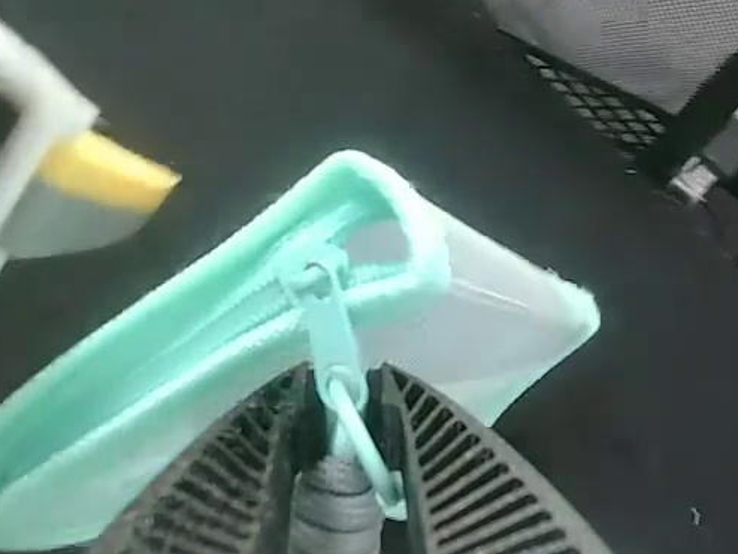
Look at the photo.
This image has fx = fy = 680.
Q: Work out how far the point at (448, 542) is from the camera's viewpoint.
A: 8.5 centimetres.
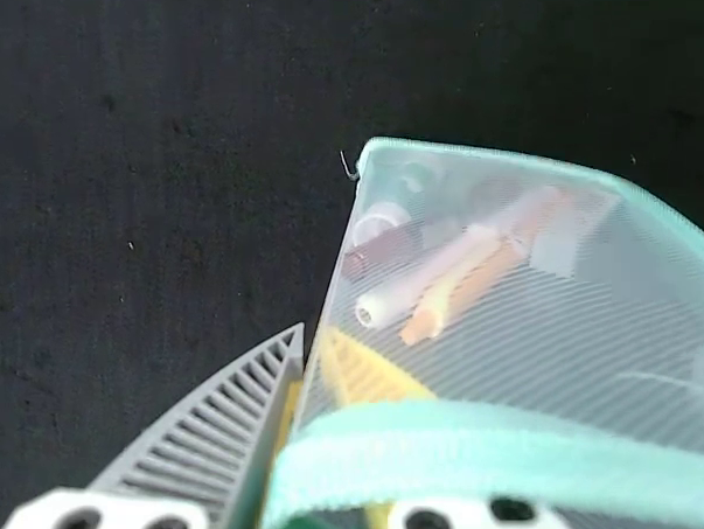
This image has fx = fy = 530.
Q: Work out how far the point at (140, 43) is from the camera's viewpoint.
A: 22.7 centimetres.
